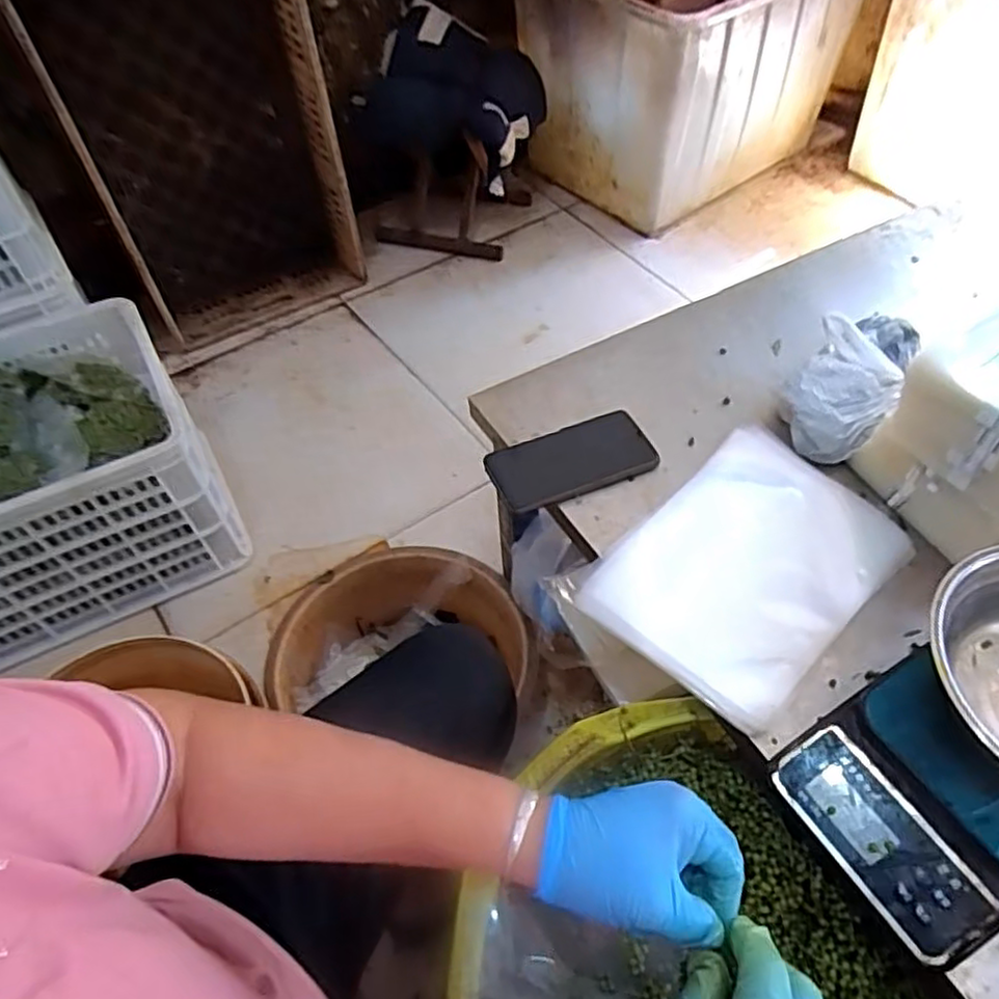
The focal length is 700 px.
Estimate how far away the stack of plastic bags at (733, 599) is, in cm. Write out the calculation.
Edges: (817, 469), (654, 667)
Real span across the view ≈ 22.0 cm
Apparent span = sqrt((817 - 654)^2 + (667 - 469)^2) = 256 px
Depth = focal length * real span / apparent span = 700 * 22.0 / 256 = 60.2 cm
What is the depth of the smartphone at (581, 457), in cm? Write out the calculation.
Edges: (494, 489), (646, 437)
Real span across the view ≈ 15.2 cm
Apparent span = sqrt((646 - 494)^2 + (489 - 437)^2) = 161 px
Depth = focal length * real span / apparent span = 700 * 15.2 / 161 = 66.1 cm
